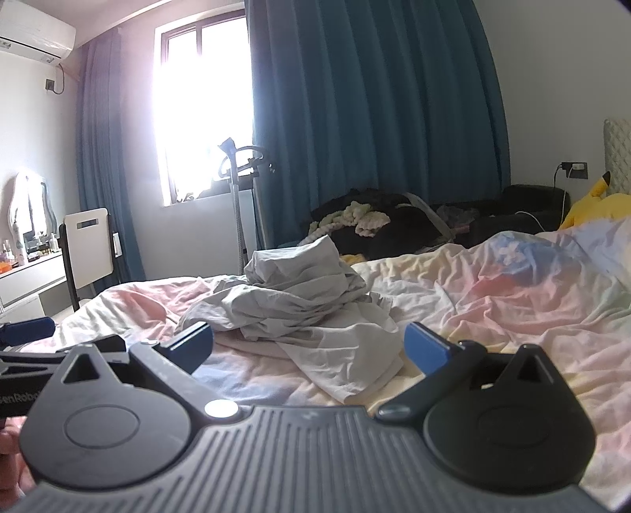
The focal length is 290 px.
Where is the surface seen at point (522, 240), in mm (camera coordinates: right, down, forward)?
(505, -34, 560)

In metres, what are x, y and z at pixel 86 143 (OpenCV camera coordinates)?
(-1.616, -0.812, 1.572)

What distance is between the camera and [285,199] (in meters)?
1.690

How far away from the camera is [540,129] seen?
3.948 feet

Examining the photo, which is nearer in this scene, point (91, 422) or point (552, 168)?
point (91, 422)

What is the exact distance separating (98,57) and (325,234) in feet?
7.337

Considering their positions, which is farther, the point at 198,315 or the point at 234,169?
the point at 234,169

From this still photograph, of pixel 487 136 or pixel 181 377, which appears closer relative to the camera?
pixel 181 377

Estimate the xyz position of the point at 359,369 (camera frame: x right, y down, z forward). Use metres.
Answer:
(0.061, 0.136, 0.328)

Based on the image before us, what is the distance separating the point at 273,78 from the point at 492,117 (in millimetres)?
1454

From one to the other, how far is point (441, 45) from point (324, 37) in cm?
78.3

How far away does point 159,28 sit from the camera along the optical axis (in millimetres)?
1520

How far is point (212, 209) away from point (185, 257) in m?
0.384

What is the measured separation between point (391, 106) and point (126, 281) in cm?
206.3

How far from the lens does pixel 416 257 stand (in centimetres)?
68.1

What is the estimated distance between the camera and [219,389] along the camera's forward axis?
32.2 centimetres

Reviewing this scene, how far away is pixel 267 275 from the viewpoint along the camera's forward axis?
51.8cm

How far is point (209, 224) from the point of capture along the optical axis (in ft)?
6.019

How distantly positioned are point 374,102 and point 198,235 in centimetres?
140.2

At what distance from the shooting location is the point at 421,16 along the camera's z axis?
1379mm

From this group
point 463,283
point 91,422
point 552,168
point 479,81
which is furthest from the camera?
point 479,81

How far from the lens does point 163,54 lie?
1.642m

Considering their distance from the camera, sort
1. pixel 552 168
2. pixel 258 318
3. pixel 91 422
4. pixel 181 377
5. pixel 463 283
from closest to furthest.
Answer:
pixel 91 422 < pixel 181 377 < pixel 258 318 < pixel 463 283 < pixel 552 168
